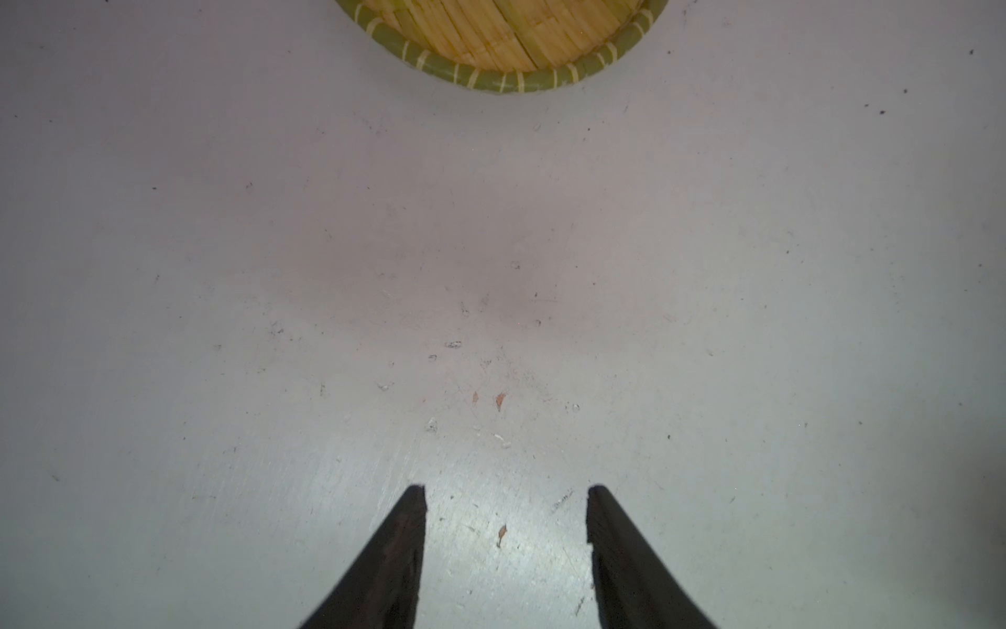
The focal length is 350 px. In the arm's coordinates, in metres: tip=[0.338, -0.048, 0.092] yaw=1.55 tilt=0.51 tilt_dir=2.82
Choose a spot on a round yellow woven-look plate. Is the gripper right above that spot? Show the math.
Round yellow woven-look plate: pixel (501, 46)
Spot straight below the gripper: (479, 421)
Gap right in the picture ≈ 0.009 m
Gap up in the picture ≈ 0.160 m
Picture right, in the arm's axes = (cos(yaw), sin(yaw)) = (cos(1.55), sin(1.55)) = (0.021, 1.000)
Picture up, in the arm's axes = (-sin(yaw), cos(yaw)) = (-1.000, 0.021)
Move = gap right · picture right + gap up · picture up = 0.009 · (0.021, 1.000) + 0.160 · (-1.000, 0.021) = (-0.160, 0.012) m
New position = tip + move = (0.338, -0.048) + (-0.160, 0.012) = (0.178, -0.036) m
Distance to move = √((-0.160)² + 0.012²) = 0.160 m
Lined up (within 0.02 m)? 0.160 ≥ 0.02, so no
